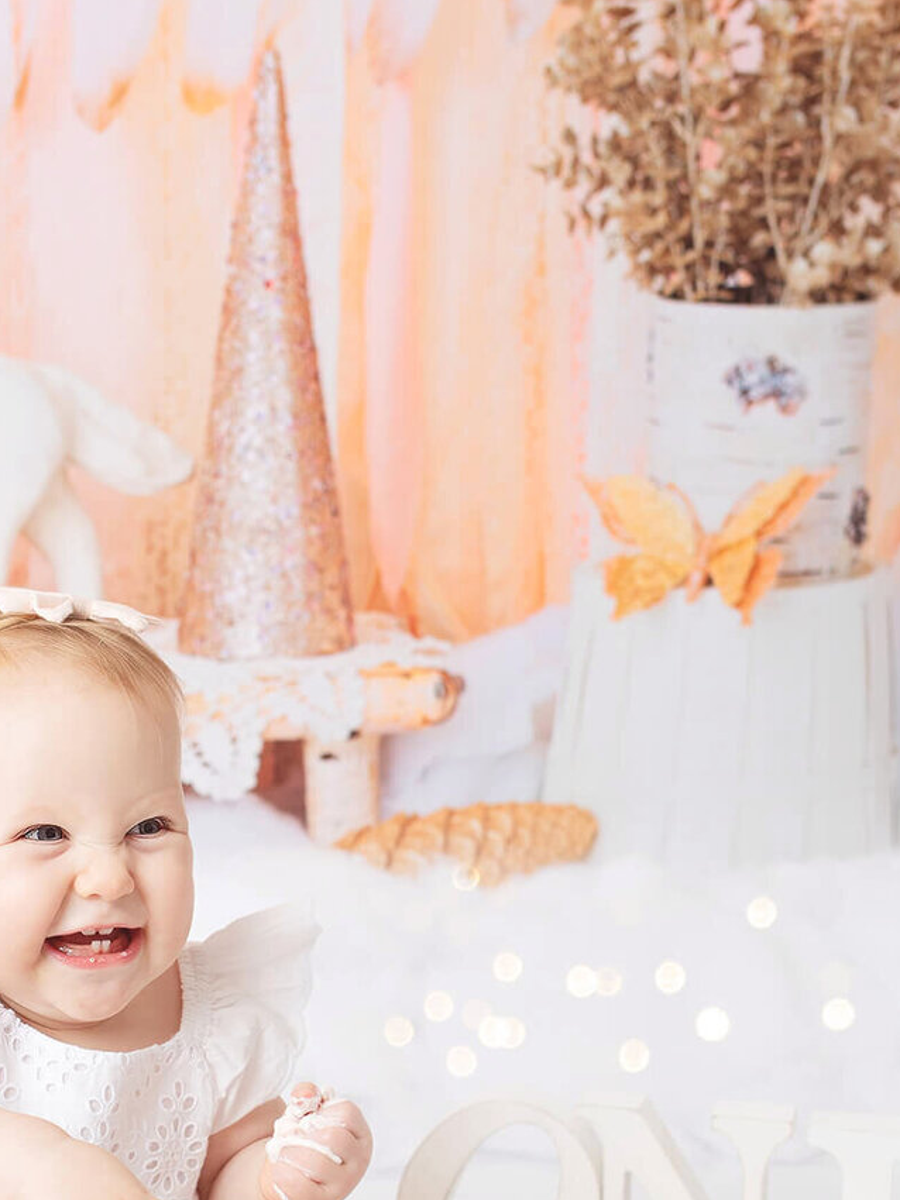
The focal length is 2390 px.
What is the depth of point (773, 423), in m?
2.592
